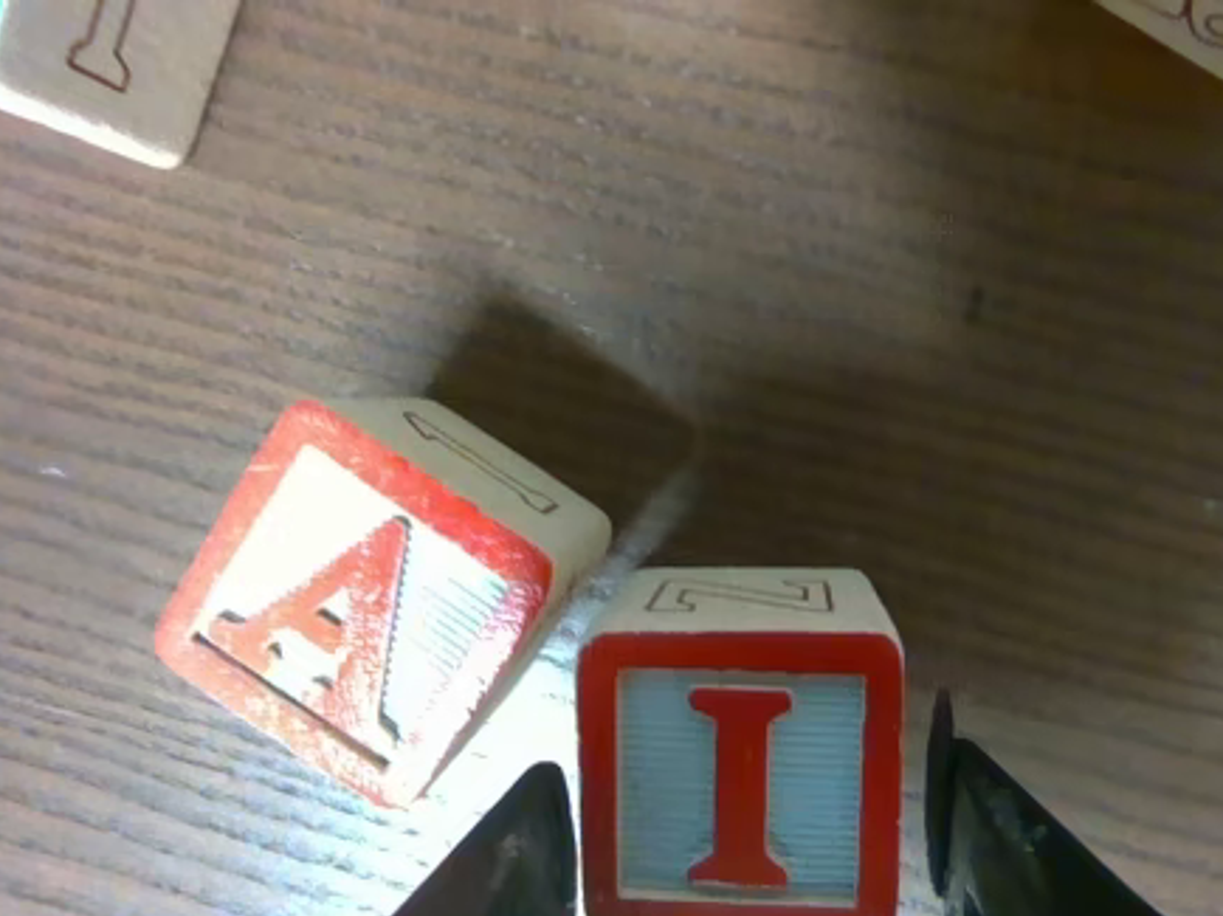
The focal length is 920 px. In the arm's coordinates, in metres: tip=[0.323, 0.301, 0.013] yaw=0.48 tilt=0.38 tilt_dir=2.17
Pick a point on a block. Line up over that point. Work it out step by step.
Block: pixel (745, 658)
Going straight down, the gripper lands at: (730, 839)
Offset right in the picture: about 0.001 m
Offset up in the picture: about 0.022 m
Picture right, in the arm's axes = (cos(yaw), sin(yaw)) = (cos(0.48), sin(0.48)) = (0.887, 0.462)
Picture up, in the arm's axes = (-sin(yaw), cos(yaw)) = (-0.462, 0.887)
Move = offset right * picture right + offset up * picture up = 0.001 * (0.887, 0.462) + 0.022 * (-0.462, 0.887) = (-0.009, 0.020) m
Goal = tip + move = (0.323, 0.301) + (-0.009, 0.020) = (0.314, 0.321) m
Distance to move = sqrt((-0.009)^2 + 0.020^2) = 0.022 m
Lined up to begin with (within 0.02 m)? 0.022 >= 0.02, so no
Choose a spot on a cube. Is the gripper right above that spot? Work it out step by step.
Cube: pixel (100, 69)
Going straight down, the gripper lands at: (730, 839)
Offset right in the picture: about -0.066 m
Offset up in the picture: about 0.079 m
Picture right, in the arm's axes = (cos(yaw), sin(yaw)) = (cos(0.48), sin(0.48)) = (0.887, 0.462)
Picture up, in the arm's axes = (-sin(yaw), cos(yaw)) = (-0.462, 0.887)
Move = offset right * picture right + offset up * picture up = -0.066 * (0.887, 0.462) + 0.079 * (-0.462, 0.887) = (-0.095, 0.040) m
Goal = tip + move = (0.323, 0.301) + (-0.095, 0.040) = (0.228, 0.341) m
Distance to move = sqrt((-0.095)^2 + 0.040^2) = 0.103 m
Lined up (within 0.02 m)? 0.103 >= 0.02, so no
